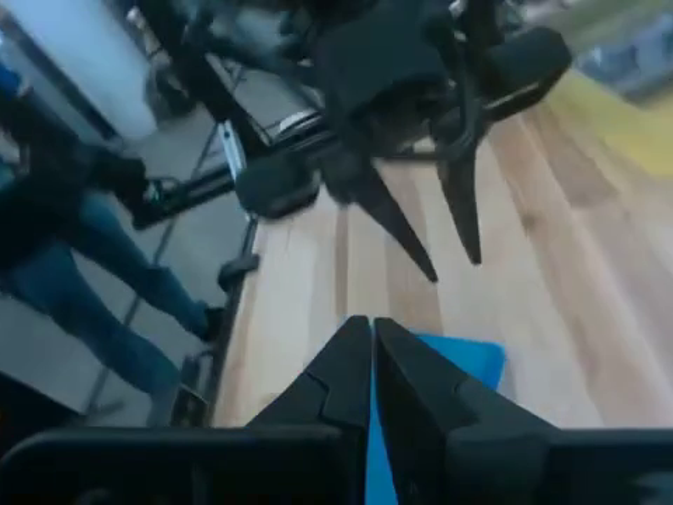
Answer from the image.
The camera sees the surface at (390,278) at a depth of 45 centimetres.
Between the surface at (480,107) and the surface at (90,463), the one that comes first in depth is the surface at (90,463).
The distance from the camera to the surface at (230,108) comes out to 64 centimetres.
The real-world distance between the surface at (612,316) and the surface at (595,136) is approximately 22 centimetres.
